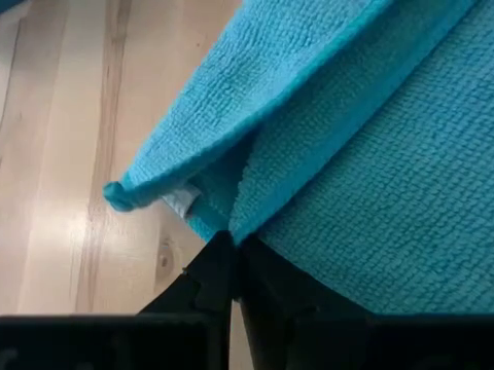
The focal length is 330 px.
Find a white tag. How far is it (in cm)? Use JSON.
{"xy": [181, 198], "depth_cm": 11.4}
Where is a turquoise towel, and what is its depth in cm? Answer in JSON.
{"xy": [387, 201], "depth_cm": 8.8}
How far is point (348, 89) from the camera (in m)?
0.095
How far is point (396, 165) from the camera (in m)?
0.088
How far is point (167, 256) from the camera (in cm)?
12.4
